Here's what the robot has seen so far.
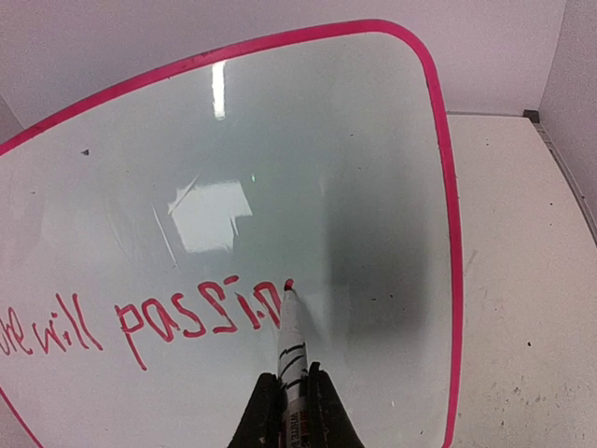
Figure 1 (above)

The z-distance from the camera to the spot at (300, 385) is 3 inches.
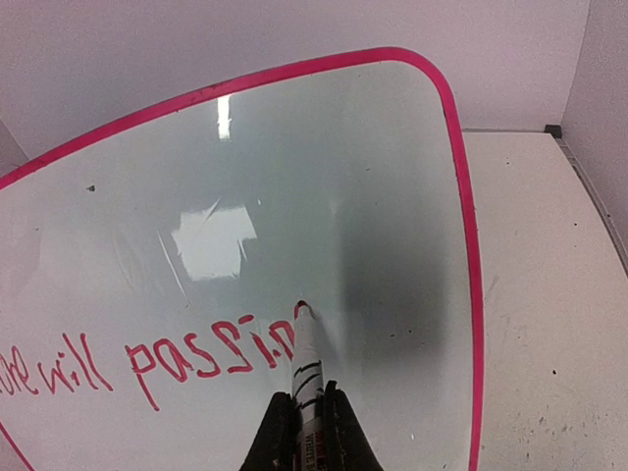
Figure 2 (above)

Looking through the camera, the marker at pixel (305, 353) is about 4 inches away.
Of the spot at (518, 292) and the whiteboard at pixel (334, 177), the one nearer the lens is the whiteboard at pixel (334, 177).
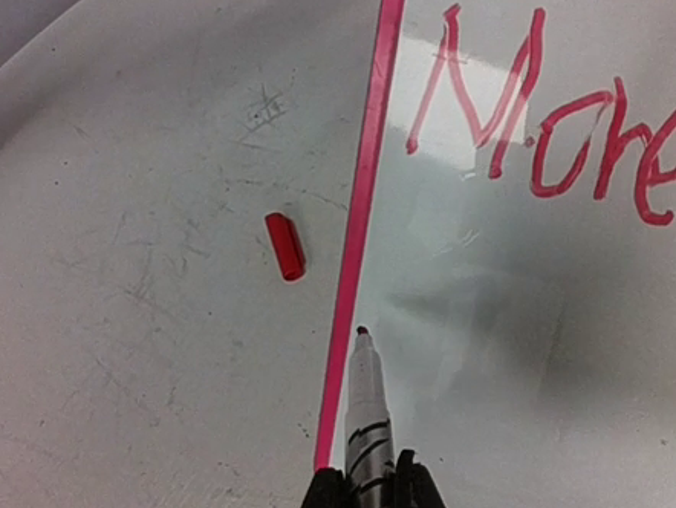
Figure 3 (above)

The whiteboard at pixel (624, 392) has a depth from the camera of 5 inches.
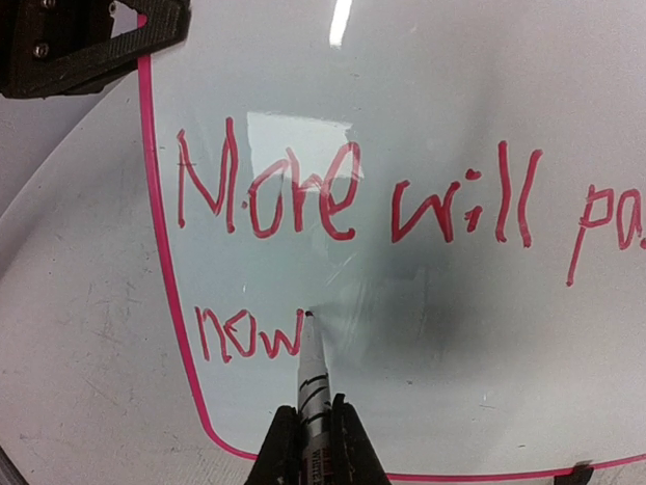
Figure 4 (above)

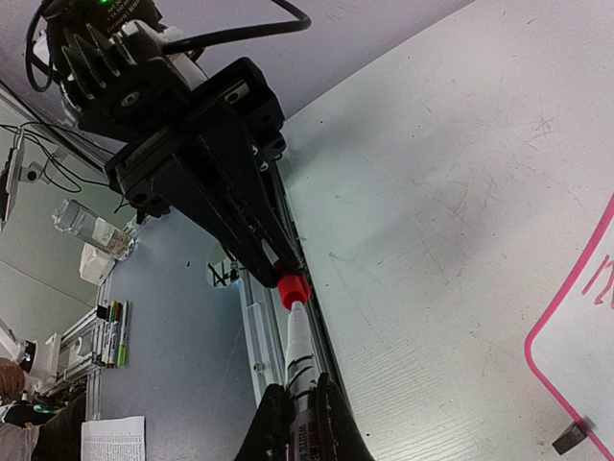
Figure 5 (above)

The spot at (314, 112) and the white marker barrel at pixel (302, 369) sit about 22 inches from each other.
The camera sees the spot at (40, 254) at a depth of 53 inches.
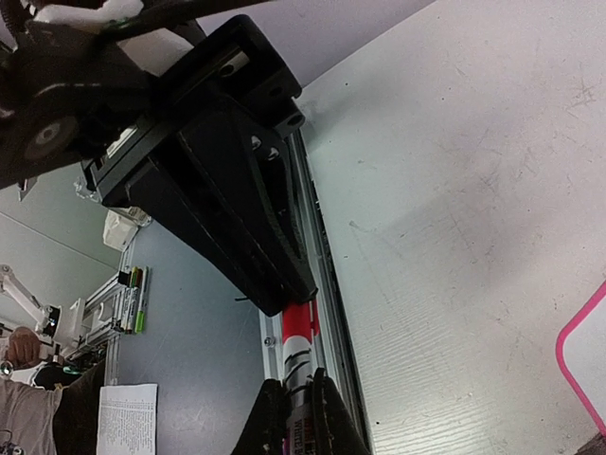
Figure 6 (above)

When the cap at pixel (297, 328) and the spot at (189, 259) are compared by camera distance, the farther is the spot at (189, 259).
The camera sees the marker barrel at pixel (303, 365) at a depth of 4 inches.
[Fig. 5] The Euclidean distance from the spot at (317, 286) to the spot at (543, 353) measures 10 inches.
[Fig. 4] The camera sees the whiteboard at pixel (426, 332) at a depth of 6 inches.
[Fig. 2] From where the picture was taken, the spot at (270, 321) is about 6 inches away.
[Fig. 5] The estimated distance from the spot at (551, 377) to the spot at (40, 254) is 76 inches.
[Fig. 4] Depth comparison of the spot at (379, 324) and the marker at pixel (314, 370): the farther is the spot at (379, 324).
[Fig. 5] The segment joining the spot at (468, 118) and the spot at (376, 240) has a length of 8 inches.
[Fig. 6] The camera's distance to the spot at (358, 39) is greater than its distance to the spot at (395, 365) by 10 inches.
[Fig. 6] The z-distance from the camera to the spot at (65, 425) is 27 inches.
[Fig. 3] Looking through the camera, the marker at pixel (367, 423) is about 4 inches away.
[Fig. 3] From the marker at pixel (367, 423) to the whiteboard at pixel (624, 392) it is 3 inches.
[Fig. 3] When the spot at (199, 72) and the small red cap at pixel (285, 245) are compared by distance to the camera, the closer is the small red cap at pixel (285, 245).
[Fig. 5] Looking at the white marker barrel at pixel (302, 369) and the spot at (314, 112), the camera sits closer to the white marker barrel at pixel (302, 369).
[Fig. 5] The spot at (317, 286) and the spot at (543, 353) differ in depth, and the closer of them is the spot at (543, 353).
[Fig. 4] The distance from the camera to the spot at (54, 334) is 12 inches.
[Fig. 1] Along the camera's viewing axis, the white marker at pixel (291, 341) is 4 inches out.
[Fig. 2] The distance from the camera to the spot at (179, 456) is 6 inches.
